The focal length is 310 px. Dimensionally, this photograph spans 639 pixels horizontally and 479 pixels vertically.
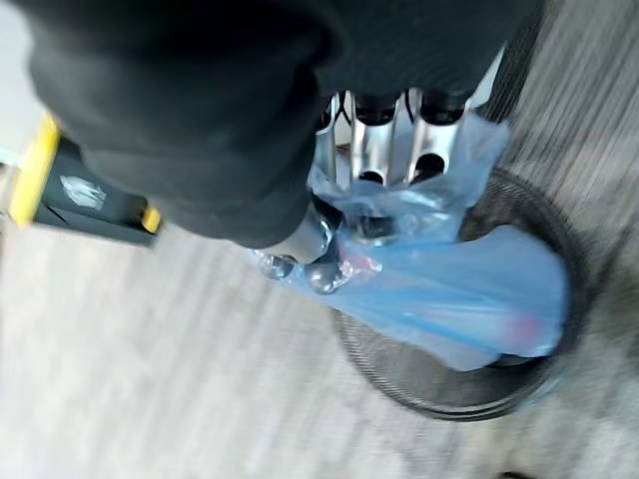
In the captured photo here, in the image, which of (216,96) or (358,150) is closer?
(216,96)

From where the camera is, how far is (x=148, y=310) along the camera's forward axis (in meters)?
1.023

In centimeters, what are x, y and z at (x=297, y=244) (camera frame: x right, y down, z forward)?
(-0.3, -0.3, 9.9)

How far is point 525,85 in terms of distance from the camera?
49.9 centimetres

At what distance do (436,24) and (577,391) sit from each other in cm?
52.2

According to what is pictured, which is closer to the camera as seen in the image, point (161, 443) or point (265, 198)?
point (265, 198)

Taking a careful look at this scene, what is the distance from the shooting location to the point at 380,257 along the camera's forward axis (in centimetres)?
13.8

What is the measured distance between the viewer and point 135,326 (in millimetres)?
1054

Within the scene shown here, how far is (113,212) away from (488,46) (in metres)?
1.327

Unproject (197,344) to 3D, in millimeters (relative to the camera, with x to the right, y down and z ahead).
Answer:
(-299, 249, 859)

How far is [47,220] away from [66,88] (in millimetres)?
1271

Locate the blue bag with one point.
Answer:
[469, 289]

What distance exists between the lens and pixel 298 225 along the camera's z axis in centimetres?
8.9

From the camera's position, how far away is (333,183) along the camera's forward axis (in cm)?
12.0

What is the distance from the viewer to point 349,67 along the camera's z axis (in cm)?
6.2

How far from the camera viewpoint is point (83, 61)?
0.043 metres

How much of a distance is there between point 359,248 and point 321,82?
0.078 metres

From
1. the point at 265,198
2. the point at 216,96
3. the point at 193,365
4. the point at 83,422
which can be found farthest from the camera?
the point at 83,422
